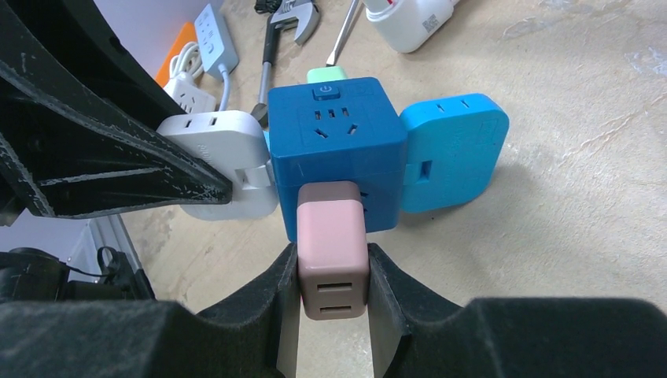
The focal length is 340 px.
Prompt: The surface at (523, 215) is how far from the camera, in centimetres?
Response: about 18.5 centimetres

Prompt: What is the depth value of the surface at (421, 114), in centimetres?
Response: about 15.1 centimetres

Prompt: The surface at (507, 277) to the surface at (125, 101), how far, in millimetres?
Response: about 212 millimetres

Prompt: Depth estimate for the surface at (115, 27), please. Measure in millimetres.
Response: about 533 millimetres

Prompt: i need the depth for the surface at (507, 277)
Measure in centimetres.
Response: about 18.0 centimetres

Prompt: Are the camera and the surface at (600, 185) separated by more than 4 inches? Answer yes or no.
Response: yes

